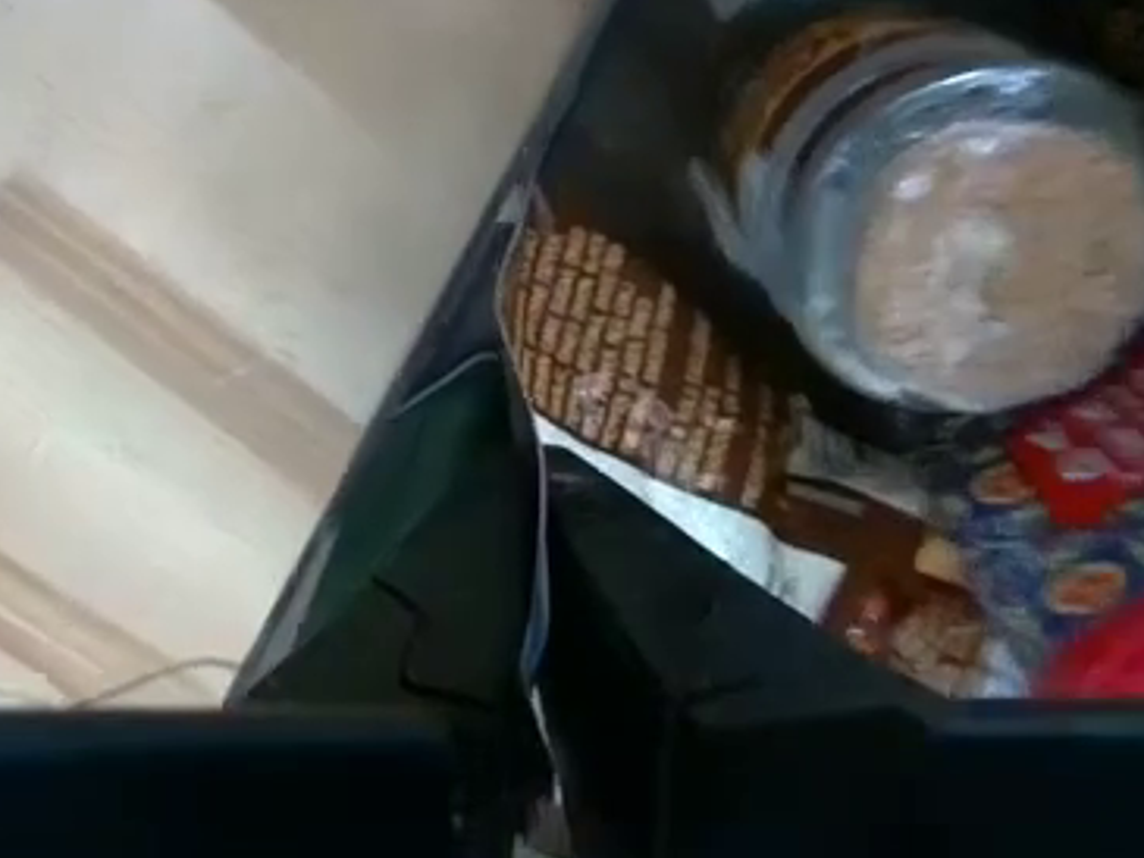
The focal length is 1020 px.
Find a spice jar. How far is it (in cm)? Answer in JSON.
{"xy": [938, 192], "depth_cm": 9.9}
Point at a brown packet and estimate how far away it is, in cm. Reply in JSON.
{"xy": [631, 377], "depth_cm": 13.1}
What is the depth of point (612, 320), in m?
0.14
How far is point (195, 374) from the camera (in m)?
0.19
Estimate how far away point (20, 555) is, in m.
0.21
